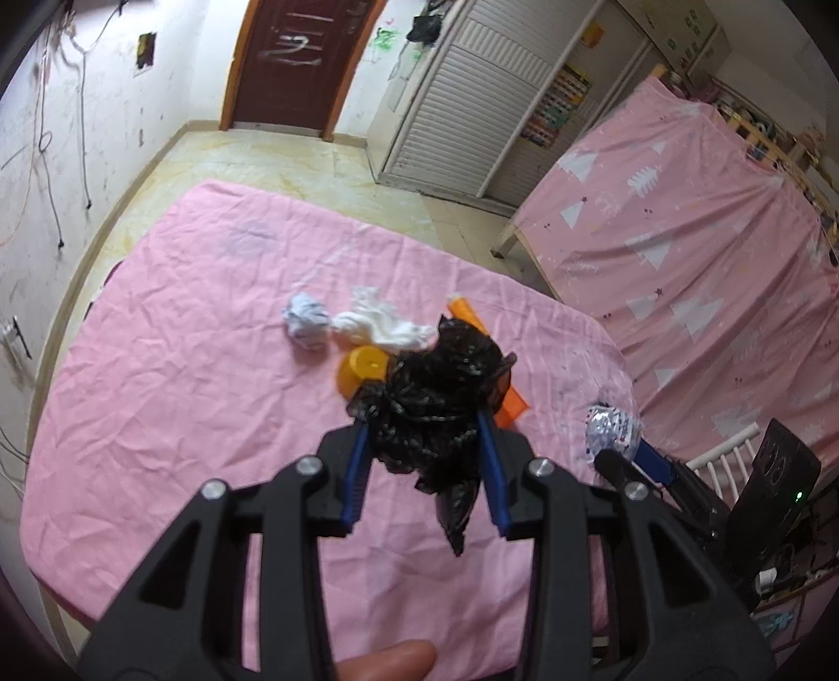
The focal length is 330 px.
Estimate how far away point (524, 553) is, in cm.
18.1
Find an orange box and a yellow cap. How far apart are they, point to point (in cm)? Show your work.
Orange box: at (514, 405), depth ≈ 23.9 cm
Yellow cap: at (365, 362), depth ≈ 21.0 cm
Offset in the image plane ≈ 11.4 cm
Depth offset = 23.9 - 21.0 = 2.9 cm
Straight-line distance = sqrt(offset in the image plane^2 + depth offset^2) = sqrt(11.4^2 + 2.9^2) = 11.8 cm
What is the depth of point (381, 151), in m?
1.859
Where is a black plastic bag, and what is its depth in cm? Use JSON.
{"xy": [420, 415], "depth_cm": 11.3}
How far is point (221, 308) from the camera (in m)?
0.206
